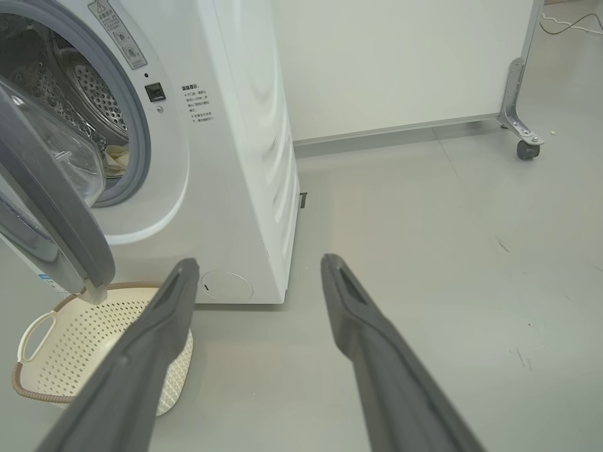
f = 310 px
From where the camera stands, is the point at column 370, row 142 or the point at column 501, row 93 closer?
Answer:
the point at column 501, row 93
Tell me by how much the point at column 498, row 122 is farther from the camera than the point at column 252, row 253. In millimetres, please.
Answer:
557 mm
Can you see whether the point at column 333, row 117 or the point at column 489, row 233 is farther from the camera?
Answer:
the point at column 333, row 117
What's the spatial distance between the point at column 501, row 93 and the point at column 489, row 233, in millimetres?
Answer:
493 mm
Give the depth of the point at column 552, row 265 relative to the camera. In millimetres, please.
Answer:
639 mm
